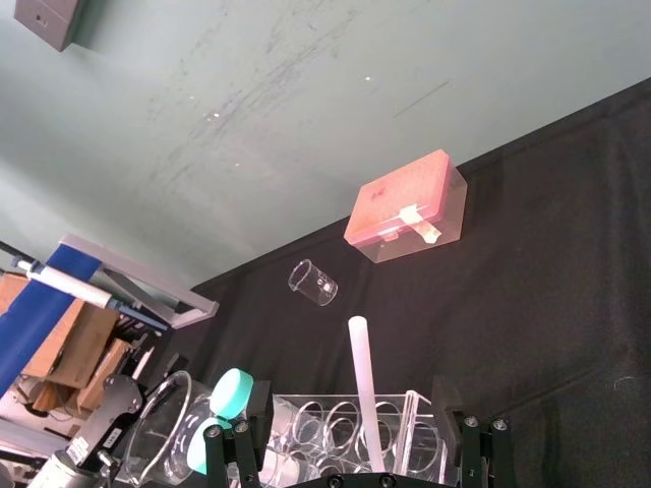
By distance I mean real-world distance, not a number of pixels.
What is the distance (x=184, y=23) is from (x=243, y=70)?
0.125m

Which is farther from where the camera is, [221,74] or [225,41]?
[221,74]

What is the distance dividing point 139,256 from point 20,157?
0.497 meters

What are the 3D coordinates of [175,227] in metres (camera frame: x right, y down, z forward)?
(-0.497, -0.075, 1.290)

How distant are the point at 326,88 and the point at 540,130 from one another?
1.484ft

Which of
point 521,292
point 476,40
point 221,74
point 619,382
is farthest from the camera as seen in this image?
point 221,74

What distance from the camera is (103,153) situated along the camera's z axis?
1079 mm

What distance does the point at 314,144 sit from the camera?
0.864 m

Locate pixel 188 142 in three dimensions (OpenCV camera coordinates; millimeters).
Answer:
(-338, -259, 958)

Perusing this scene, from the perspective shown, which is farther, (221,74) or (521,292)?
(221,74)

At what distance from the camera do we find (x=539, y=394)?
257 mm

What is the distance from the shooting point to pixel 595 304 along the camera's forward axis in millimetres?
265

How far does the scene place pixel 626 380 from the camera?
0.228 metres

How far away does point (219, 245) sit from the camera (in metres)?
1.310

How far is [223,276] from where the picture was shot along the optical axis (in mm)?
833

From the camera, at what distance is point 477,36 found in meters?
0.610

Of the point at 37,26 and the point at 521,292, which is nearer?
the point at 521,292

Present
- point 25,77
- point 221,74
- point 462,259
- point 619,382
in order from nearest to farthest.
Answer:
1. point 619,382
2. point 462,259
3. point 221,74
4. point 25,77

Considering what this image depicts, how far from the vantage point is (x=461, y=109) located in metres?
0.714

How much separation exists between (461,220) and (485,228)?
0.102ft

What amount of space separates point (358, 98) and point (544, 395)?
0.628 m

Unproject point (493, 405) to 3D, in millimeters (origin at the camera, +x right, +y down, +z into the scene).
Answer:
(113, 107, 275)

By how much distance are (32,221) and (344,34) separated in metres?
1.483
